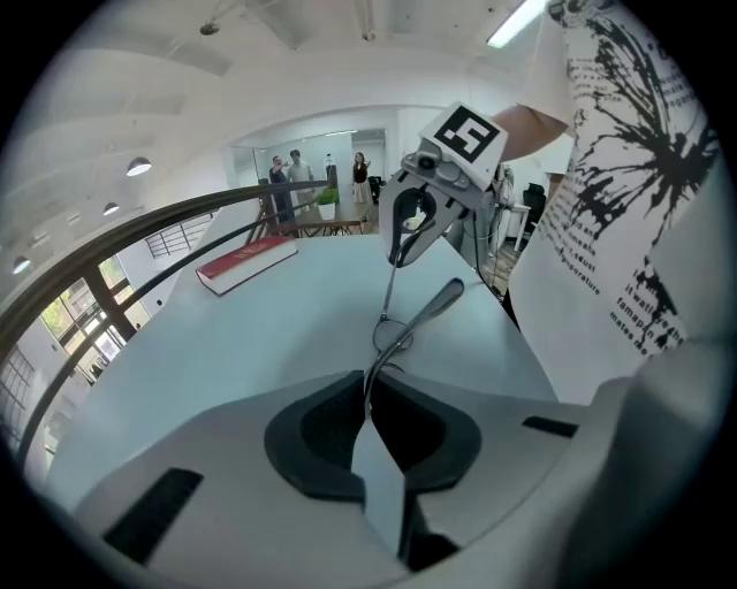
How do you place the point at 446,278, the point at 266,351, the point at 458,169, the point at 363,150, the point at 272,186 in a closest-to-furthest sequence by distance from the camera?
the point at 458,169 < the point at 266,351 < the point at 446,278 < the point at 272,186 < the point at 363,150

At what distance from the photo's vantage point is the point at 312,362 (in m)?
0.206

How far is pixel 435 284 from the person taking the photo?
34.1 cm

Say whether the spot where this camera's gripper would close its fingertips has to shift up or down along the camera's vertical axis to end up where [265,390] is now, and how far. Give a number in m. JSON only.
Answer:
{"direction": "down", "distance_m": 0.067}

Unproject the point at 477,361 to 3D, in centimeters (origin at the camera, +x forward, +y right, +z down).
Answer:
(19.0, 14.2, 9.3)

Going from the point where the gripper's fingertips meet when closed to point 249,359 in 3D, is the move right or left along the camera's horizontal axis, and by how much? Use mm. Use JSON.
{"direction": "left", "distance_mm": 173}

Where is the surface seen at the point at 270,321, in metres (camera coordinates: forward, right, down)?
(0.274, -0.166, 0.056)

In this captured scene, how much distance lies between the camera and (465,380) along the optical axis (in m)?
0.173

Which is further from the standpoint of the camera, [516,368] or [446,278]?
[446,278]

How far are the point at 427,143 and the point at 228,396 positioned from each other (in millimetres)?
373

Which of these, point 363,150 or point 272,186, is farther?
point 363,150

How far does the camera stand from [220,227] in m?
2.071

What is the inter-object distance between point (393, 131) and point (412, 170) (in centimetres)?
471.7

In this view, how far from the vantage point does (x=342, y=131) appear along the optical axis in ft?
12.184

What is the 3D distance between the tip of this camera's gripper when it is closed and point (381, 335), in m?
0.134

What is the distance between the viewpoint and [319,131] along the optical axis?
11.899 feet

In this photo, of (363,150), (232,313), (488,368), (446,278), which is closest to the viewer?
(488,368)

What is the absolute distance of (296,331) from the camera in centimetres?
25.3

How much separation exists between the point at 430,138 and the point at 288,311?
0.326 m

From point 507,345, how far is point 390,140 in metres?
4.792

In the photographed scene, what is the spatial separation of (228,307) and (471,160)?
46.4cm

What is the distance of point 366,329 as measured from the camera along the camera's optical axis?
0.829 ft

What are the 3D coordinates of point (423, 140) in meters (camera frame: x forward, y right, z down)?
(0.149, 0.062, -0.163)

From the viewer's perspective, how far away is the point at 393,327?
25.3 cm

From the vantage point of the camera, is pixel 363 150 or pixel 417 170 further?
pixel 363 150

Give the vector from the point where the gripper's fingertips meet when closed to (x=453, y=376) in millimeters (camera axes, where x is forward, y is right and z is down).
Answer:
(69, 94, 50)

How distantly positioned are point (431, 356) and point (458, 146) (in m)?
0.242
